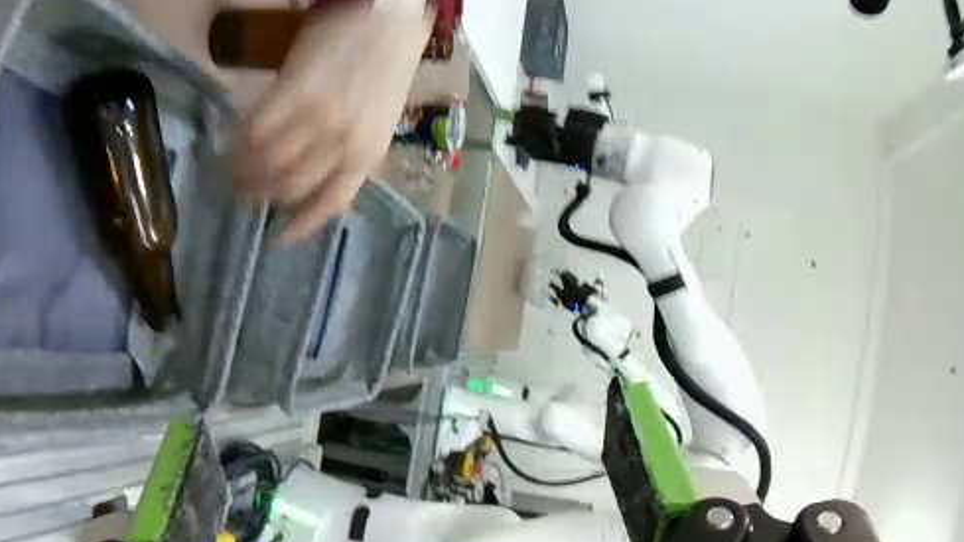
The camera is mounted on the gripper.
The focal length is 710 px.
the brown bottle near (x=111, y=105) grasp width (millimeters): 55
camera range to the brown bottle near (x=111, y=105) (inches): 16.3
